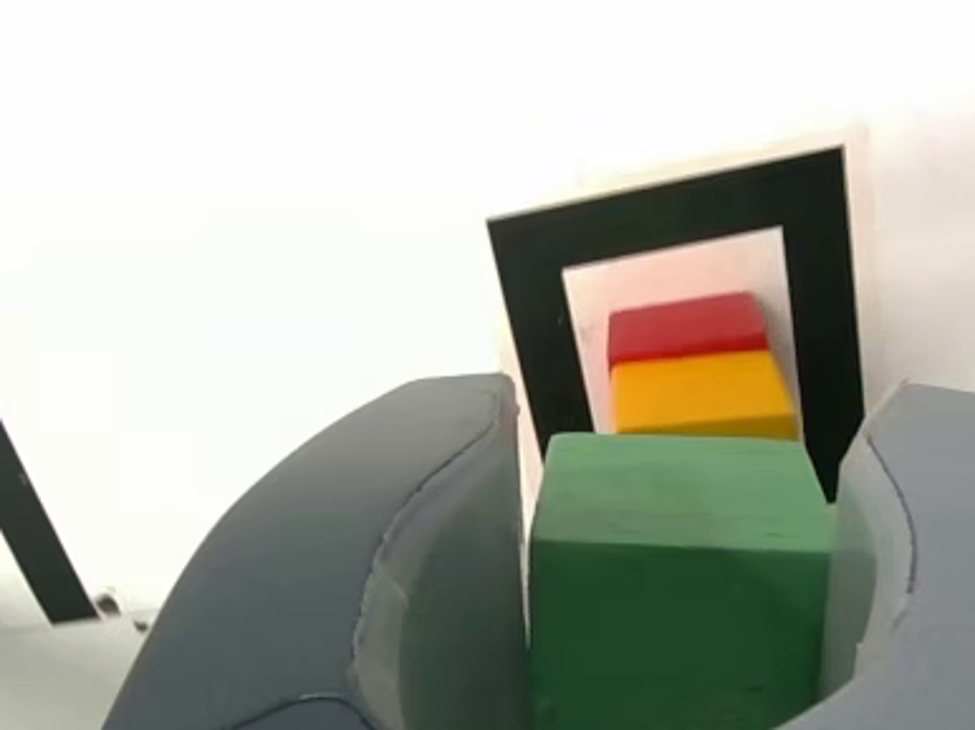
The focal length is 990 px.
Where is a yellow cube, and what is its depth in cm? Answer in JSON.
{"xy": [708, 395], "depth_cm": 22.6}
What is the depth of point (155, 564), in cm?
33.7
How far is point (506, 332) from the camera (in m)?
0.289
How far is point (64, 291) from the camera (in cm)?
29.6
